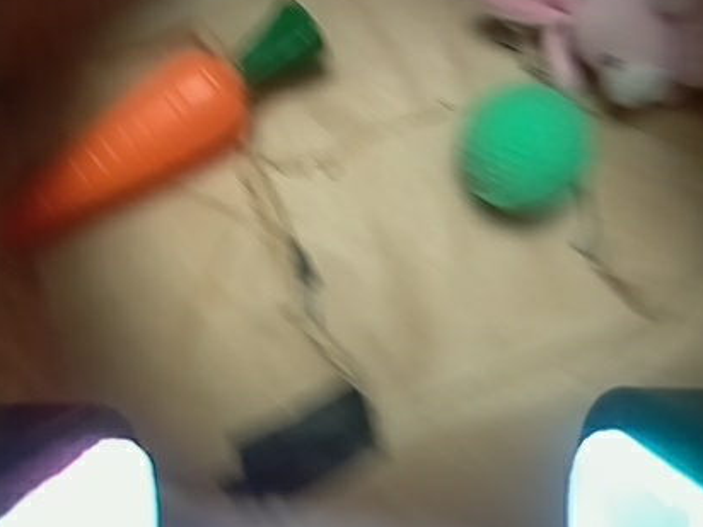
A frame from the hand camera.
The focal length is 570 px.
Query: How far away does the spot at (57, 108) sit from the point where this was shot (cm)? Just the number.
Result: 20.1
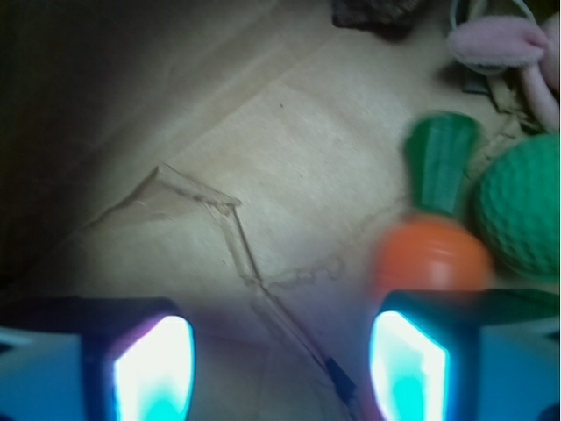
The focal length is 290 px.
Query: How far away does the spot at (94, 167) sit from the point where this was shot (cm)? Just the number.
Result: 10.6
